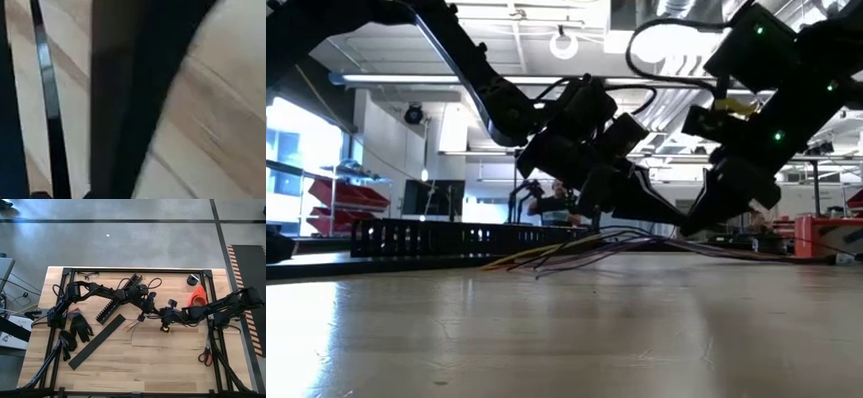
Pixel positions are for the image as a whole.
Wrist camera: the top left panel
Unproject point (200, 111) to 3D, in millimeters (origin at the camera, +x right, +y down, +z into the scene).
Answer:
(27, 6, 196)

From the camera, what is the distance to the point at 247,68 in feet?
0.703

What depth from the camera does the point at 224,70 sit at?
8.40 inches

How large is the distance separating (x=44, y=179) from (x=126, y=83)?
0.081m

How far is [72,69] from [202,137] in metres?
0.071

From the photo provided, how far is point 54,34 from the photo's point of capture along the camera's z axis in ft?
0.782

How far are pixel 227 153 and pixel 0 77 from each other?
0.109 metres

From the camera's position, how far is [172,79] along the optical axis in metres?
0.110

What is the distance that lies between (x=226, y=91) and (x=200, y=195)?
55mm

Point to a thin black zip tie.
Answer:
(49, 88)

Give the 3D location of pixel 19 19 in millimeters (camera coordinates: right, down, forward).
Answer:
(-65, -46, 250)

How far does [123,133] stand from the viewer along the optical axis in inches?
4.27

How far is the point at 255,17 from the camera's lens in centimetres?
24.1

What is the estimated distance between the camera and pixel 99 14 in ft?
0.431

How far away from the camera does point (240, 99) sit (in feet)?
0.658

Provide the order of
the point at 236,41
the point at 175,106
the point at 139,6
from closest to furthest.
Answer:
1. the point at 139,6
2. the point at 175,106
3. the point at 236,41

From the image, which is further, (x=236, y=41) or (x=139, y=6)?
(x=236, y=41)
